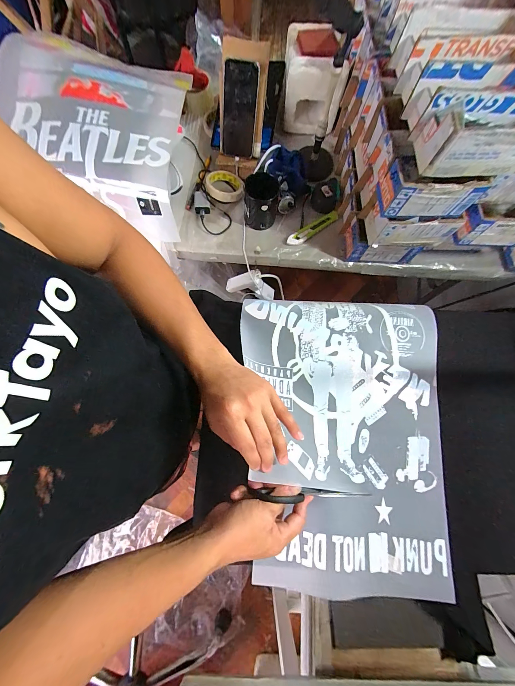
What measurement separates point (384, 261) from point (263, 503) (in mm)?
597

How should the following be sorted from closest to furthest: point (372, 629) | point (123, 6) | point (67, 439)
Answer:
point (67, 439), point (372, 629), point (123, 6)

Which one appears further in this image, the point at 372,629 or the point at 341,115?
the point at 341,115

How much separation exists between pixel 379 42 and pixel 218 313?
637 millimetres

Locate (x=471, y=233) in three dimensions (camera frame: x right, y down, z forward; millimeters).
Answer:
(442, -226, 537)

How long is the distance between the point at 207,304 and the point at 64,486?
0.348 metres

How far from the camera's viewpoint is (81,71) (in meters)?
0.564

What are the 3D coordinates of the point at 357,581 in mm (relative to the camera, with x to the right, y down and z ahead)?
(137, 326, 355)

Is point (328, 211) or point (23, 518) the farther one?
point (328, 211)

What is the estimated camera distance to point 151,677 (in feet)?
3.070

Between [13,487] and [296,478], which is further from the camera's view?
[296,478]

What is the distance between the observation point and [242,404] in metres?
0.279

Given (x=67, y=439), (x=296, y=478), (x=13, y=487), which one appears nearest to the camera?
(x=13, y=487)

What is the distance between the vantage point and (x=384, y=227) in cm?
51.1

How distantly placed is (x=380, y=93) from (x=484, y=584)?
1320 millimetres

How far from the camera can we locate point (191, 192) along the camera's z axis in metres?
0.702

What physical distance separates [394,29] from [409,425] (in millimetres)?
693

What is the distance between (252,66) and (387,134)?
0.327 meters

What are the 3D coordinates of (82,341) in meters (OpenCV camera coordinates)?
(-0.140, -0.001, 0.208)

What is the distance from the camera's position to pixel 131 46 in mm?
1860

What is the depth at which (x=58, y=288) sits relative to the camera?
0.191 m

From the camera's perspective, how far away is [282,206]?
0.668m

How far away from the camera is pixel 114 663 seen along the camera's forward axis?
1111 mm
